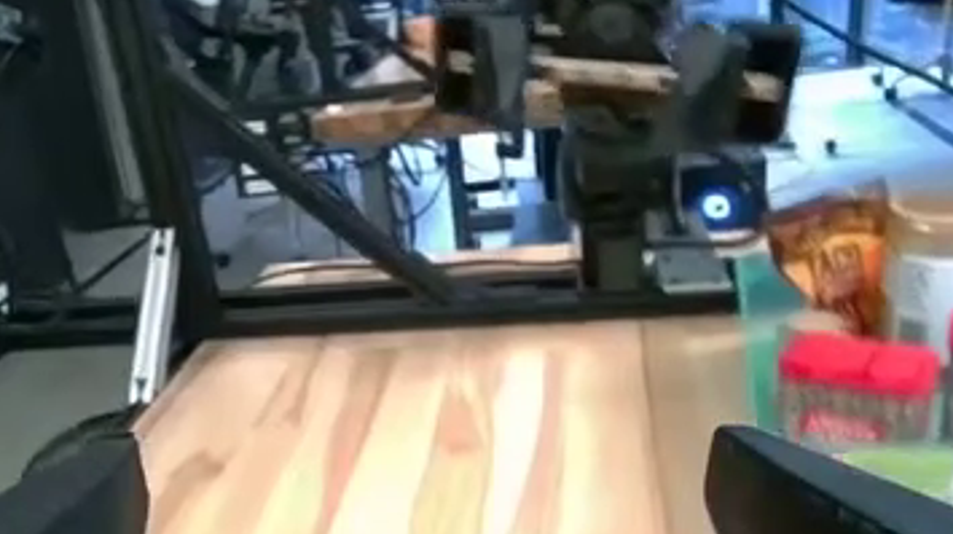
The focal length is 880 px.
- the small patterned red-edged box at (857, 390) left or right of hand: right
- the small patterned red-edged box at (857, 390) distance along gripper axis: 0.282 metres
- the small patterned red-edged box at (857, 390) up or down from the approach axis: down
